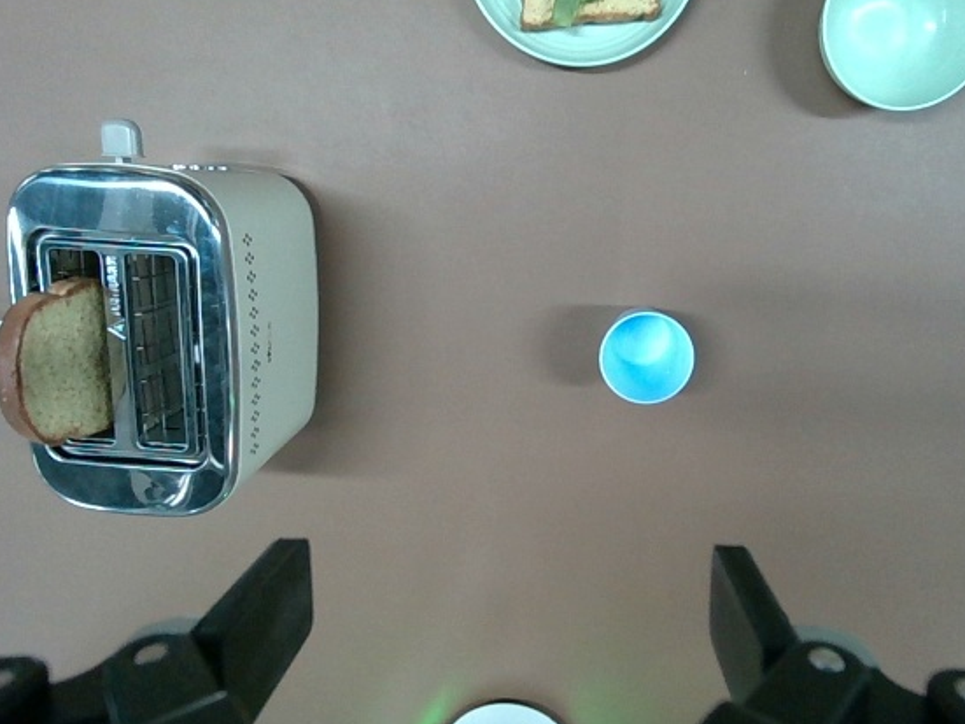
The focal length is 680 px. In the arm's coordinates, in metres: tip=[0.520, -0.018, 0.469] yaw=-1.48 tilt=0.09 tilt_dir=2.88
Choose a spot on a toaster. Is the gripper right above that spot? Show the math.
Toaster: at (202, 251)
Spot straight below the gripper: (559, 305)
Gap right in the picture ≈ -0.235 m
Gap up in the picture ≈ 0.066 m
Picture right, in the arm's axes = (cos(yaw), sin(yaw)) = (cos(-1.48), sin(-1.48)) = (0.091, -0.996)
Picture up, in the arm's axes = (-sin(yaw), cos(yaw)) = (0.996, 0.091)
Move = gap right × picture right + gap up × picture up = -0.235 × (0.091, -0.996) + 0.066 × (0.996, 0.091) = (0.044, 0.240) m
New position = tip + move = (0.520, -0.018) + (0.044, 0.240) = (0.564, 0.222) m
Length of the move = √(0.044² + 0.240²) = 0.244 m
Lined up (within 0.02 m)? 0.244 ≥ 0.02, so no
